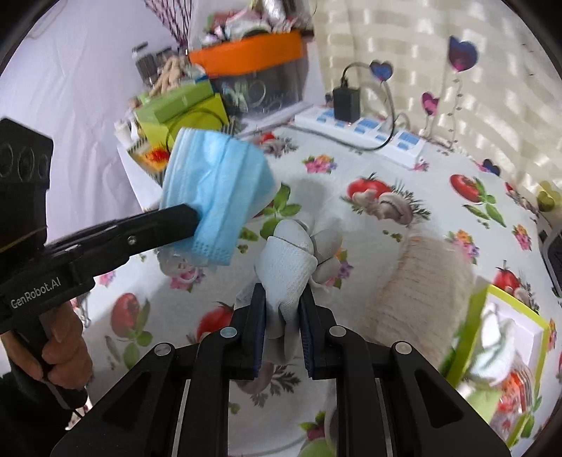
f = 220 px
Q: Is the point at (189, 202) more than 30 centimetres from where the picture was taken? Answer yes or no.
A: no
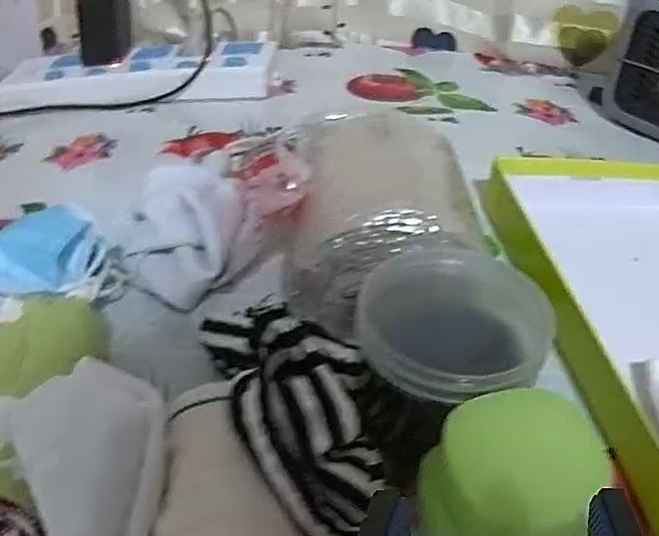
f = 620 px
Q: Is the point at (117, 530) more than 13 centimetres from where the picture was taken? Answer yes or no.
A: yes
